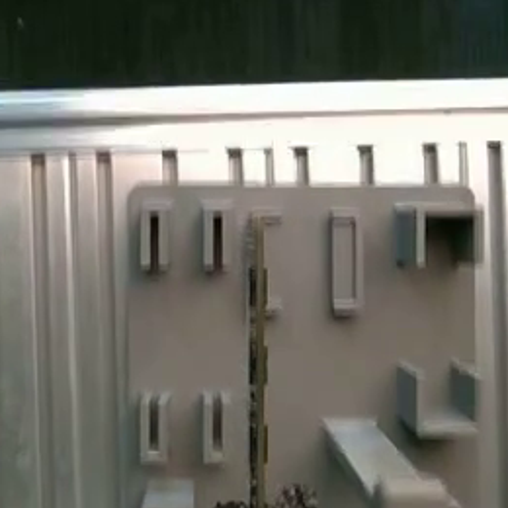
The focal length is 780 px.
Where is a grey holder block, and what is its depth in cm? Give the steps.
Position in the image: (432, 419)
Endpoints: (397, 400), (475, 400)
Apparent size = 475 - 397 = 78 px
Actual size ≈ 4.3 cm
Depth = focal length * actual size / apparent size = 780 * 4.3 / 78 = 43.0 cm
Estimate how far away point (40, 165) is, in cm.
46.9
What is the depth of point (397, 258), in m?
0.460
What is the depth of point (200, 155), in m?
0.467
